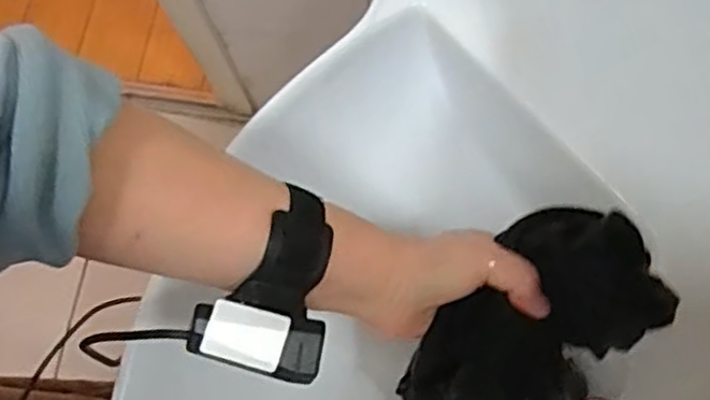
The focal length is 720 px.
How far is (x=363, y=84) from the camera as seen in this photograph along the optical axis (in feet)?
1.911

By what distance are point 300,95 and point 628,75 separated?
0.906 feet

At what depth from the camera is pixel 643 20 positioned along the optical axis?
58.4 cm

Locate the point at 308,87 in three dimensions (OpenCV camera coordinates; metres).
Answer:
(-0.036, -0.089, 0.573)

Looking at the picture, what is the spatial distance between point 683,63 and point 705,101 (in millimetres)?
36

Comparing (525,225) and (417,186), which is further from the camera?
(417,186)

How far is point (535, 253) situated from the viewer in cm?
41.4

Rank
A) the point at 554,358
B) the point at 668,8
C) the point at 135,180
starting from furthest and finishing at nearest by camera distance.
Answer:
the point at 668,8 > the point at 554,358 > the point at 135,180

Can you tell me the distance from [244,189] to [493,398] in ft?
0.689

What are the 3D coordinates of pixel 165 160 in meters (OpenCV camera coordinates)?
(-0.089, -0.019, 0.352)

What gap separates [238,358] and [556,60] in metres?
0.375

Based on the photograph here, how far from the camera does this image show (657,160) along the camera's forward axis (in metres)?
0.596

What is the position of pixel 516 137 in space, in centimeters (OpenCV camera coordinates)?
(13.8, -5.4, 60.4)

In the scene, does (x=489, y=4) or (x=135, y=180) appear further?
(x=489, y=4)

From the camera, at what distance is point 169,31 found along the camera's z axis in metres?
1.538

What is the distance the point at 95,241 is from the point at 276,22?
740mm

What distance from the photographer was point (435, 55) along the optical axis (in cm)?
58.7

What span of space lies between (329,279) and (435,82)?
0.824ft

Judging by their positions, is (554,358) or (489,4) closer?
(554,358)

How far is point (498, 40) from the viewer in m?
0.593

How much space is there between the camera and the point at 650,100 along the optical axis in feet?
1.941

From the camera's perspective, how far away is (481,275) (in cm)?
41.1

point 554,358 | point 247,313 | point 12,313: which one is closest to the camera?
point 247,313
